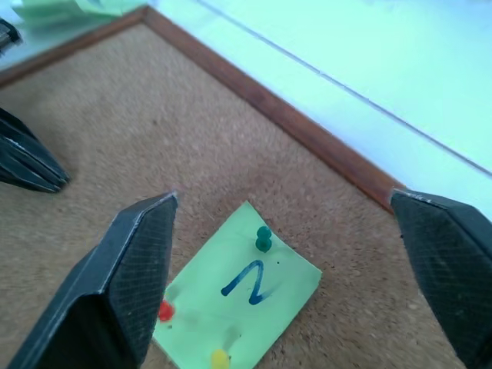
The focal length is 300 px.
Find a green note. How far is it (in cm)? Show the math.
Location: (240, 323)
Endpoints: (188, 262), (275, 340)
Apparent size = sqrt((275 - 188)^2 + (340 - 262)^2) = 117 px
Physical size: about 5.3 cm
Distance from the camera = focal length * physical size / apparent size = 300 * 5.3 / 117 = 13.6 cm
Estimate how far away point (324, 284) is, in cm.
13.9
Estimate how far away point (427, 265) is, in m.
0.080
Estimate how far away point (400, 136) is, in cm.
19.6
